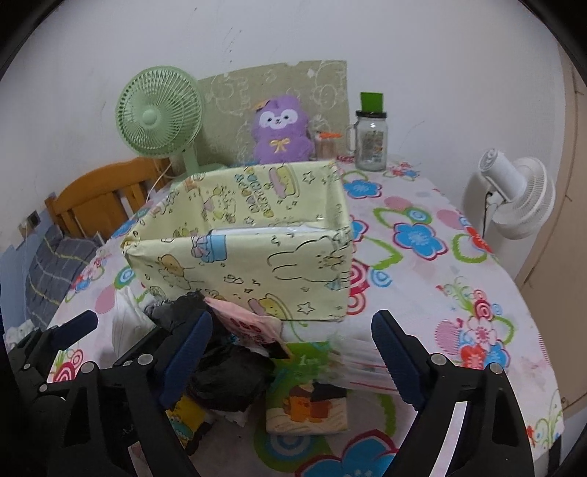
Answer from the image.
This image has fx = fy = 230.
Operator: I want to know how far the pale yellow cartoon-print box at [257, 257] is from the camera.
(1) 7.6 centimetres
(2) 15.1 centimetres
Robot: (2)
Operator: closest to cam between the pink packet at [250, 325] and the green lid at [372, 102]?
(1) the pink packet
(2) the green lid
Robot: (1)
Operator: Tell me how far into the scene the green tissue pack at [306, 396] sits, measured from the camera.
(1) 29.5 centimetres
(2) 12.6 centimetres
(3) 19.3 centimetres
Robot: (2)
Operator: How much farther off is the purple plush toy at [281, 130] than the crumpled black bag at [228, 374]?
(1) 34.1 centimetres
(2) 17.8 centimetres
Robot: (1)
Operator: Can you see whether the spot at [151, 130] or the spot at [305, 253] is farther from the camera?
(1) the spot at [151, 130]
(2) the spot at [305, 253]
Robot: (1)
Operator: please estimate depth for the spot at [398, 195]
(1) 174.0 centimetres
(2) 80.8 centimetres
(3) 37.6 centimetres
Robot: (3)
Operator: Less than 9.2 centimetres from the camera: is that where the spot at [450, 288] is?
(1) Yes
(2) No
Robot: (2)
